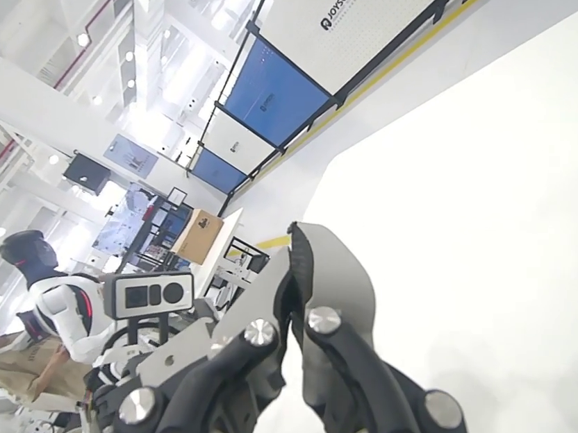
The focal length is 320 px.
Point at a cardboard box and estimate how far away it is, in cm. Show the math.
Pixel: (196, 240)
Endpoints: (186, 259), (209, 213)
Apparent size = sqrt((209 - 186)^2 + (259 - 213)^2) = 51 px
Actual size: about 27.4 cm
Depth = focal length * actual size / apparent size = 320 * 27.4 / 51 = 171.9 cm
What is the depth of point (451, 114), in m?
0.421
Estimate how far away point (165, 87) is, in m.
4.923
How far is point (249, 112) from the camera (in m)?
3.568
